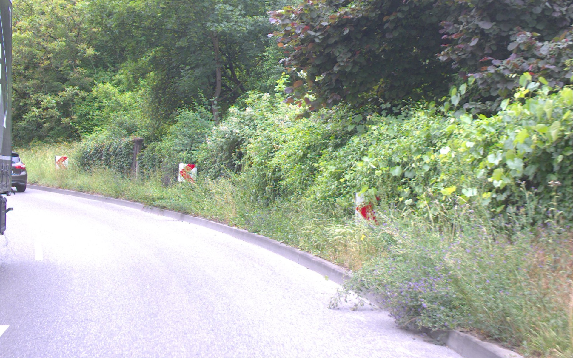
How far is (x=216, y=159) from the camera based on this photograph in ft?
88.8

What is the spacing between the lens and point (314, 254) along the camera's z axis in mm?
14993

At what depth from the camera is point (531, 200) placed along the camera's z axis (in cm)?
1018

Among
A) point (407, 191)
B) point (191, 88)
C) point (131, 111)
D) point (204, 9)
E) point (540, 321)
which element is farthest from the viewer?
point (131, 111)

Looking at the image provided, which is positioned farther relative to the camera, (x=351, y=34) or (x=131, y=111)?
(x=131, y=111)

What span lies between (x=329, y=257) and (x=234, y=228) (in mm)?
6220

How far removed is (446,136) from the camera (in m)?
12.7

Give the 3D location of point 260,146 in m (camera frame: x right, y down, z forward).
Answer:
(-0.53, -0.62, 22.21)

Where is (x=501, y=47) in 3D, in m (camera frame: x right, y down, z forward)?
(2.76, -1.62, 12.99)

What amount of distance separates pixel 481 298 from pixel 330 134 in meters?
10.6

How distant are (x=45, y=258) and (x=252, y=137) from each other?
809cm

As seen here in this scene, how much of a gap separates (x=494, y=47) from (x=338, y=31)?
10.3ft

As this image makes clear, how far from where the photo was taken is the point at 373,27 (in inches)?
616

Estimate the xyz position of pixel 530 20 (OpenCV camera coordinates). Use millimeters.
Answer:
(3087, -1926, 12823)

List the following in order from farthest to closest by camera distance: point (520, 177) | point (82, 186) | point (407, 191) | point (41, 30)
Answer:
point (41, 30)
point (82, 186)
point (407, 191)
point (520, 177)

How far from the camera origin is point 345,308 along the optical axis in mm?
10334

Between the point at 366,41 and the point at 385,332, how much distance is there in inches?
293

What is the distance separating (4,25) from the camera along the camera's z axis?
13.4 m

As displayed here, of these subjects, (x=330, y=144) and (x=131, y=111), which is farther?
(x=131, y=111)

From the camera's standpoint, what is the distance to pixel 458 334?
8.21 metres

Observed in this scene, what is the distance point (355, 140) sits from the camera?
58.6 ft

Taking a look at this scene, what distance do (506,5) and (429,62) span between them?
3971 mm

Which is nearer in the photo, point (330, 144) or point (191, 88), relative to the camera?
point (330, 144)
